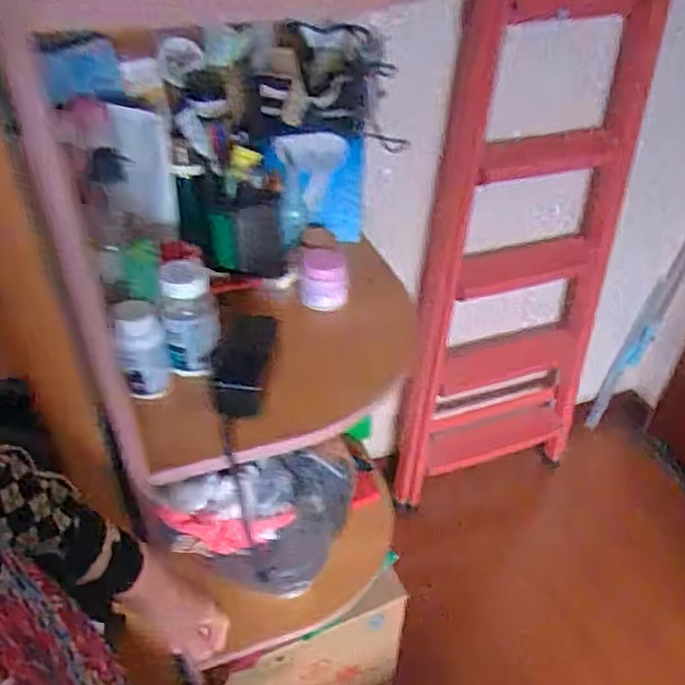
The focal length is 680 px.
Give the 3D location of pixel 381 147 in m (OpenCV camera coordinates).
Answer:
(0.069, -0.314, 1.205)

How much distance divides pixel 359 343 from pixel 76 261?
48.0 centimetres

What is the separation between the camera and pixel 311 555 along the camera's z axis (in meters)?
0.973

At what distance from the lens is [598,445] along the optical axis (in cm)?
208.2

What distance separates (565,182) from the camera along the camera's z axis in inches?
54.61

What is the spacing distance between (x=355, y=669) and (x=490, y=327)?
0.845 meters

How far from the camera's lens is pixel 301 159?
38.91 inches

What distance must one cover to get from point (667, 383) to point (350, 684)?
1.291m

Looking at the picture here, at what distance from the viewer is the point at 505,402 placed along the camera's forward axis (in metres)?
1.766

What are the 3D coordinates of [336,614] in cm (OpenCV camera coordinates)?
(-0.8, 43.5, 102.2)

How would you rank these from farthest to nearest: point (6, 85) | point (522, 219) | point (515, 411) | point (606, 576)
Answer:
point (606, 576) > point (515, 411) > point (522, 219) > point (6, 85)

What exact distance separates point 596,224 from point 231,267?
0.853m

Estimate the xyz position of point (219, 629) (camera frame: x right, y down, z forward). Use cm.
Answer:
(-12.2, 28.7, 64.0)

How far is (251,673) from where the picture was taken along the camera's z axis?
0.997 m

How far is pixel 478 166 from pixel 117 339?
2.757 ft

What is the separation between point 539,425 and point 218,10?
1.430 meters

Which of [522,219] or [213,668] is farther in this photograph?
[522,219]

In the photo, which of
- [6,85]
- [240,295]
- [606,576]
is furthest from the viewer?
[606,576]

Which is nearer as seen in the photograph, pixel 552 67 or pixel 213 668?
pixel 213 668

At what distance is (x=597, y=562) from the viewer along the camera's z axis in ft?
6.488

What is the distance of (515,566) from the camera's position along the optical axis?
2.013 meters

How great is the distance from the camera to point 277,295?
93.9cm
